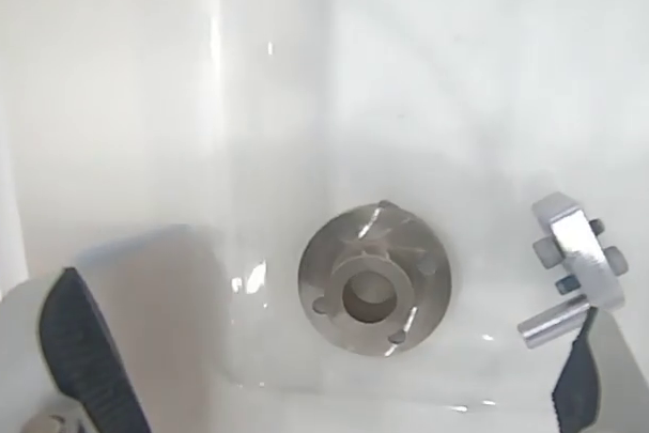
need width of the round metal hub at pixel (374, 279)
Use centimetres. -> About 5.2 centimetres
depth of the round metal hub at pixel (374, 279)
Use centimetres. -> About 17.6 centimetres
